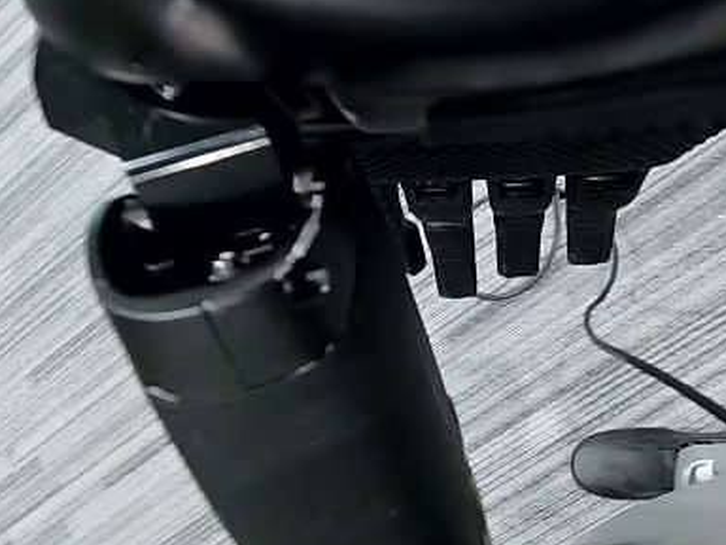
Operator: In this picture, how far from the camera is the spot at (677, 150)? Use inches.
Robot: 2.7
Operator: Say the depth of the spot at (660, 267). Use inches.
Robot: 22.3
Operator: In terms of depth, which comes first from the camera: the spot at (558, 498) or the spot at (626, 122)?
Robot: spot at (626, 122)
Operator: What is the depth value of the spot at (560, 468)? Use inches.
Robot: 22.1
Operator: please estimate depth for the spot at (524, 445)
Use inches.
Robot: 22.9
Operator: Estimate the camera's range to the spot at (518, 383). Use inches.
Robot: 23.5
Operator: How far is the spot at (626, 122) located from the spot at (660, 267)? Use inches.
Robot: 22.8
